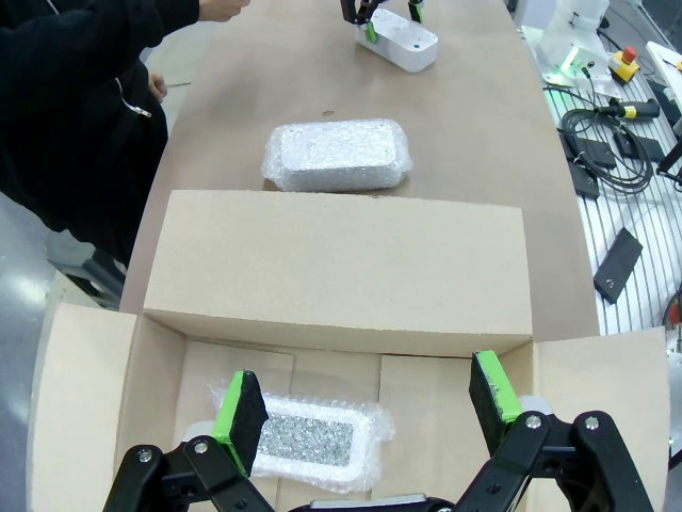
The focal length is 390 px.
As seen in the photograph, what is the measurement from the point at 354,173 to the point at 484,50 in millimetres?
392

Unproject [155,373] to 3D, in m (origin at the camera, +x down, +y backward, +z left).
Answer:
(0.110, -0.335, 0.180)

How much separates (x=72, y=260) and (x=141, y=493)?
46.29 inches

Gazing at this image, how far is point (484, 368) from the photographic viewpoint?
0.392ft

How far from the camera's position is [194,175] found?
49.5 cm

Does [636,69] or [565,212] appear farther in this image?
[636,69]

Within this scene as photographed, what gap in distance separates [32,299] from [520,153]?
2.036 metres

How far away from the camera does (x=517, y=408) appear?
0.325 ft

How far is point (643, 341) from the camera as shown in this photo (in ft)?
0.822

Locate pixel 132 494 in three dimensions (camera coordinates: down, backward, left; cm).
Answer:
(5.7, -7.3, 5.1)

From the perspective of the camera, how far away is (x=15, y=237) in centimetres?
159.0

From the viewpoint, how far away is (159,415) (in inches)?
13.39

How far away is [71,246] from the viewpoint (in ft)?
3.233

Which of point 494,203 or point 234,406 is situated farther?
point 494,203

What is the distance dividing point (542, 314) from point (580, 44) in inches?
27.35

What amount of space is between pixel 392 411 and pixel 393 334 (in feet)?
0.355

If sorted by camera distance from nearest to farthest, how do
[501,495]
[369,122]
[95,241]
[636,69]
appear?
[501,495], [369,122], [95,241], [636,69]

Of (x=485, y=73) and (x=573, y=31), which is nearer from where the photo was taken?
(x=485, y=73)

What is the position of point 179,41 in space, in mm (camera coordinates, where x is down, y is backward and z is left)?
(-1446, -2098, 1059)

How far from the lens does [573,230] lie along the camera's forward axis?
44.7 cm

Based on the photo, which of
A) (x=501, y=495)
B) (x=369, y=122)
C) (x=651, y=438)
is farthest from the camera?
(x=369, y=122)

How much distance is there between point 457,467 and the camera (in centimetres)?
34.4

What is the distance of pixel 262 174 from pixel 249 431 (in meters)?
0.372
